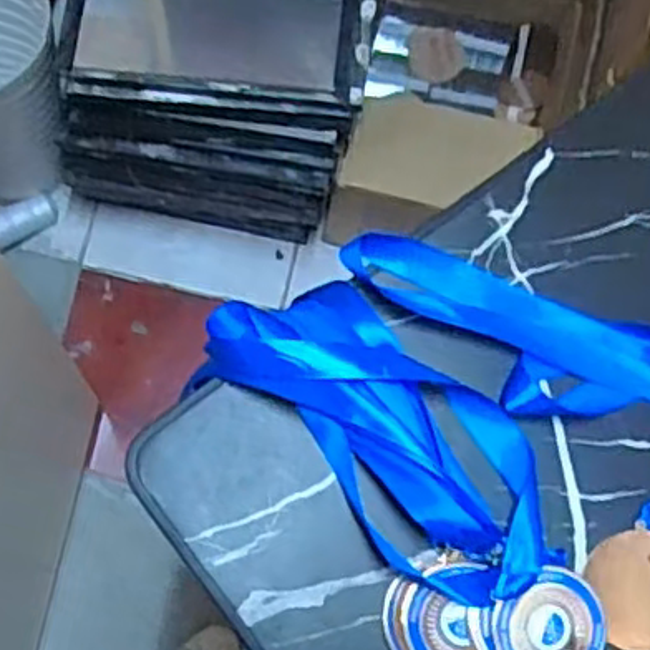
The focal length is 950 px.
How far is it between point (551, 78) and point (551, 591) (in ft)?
3.204

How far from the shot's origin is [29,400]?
97.0cm

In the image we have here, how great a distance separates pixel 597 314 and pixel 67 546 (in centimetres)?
80.8

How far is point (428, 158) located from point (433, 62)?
0.544 ft

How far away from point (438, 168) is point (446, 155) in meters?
0.019

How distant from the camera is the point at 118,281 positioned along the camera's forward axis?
1.367 metres

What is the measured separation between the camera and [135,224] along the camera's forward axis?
4.612 ft

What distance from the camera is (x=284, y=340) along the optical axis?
0.621m

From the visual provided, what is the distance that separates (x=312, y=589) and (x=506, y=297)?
23.0 centimetres

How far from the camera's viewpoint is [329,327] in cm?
62.7

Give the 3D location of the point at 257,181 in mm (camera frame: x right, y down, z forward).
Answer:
(-91, -179, 1261)

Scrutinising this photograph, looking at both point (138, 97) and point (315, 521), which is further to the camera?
point (138, 97)

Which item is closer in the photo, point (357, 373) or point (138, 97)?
point (357, 373)

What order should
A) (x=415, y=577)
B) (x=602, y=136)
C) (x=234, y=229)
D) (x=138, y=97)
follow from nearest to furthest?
(x=415, y=577)
(x=602, y=136)
(x=138, y=97)
(x=234, y=229)

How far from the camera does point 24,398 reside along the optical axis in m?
0.960

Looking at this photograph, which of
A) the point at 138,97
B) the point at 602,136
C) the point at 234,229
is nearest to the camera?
the point at 602,136

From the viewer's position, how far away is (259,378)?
0.615 m

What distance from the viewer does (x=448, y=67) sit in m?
1.399

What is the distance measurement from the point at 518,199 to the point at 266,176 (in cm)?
61.9

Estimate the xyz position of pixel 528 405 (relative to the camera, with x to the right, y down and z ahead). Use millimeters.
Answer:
(128, 54, 622)

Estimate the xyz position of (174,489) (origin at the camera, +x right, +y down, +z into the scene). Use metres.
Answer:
(-0.096, 0.106, 0.591)

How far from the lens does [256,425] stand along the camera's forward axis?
60.9cm

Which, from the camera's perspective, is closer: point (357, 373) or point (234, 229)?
point (357, 373)
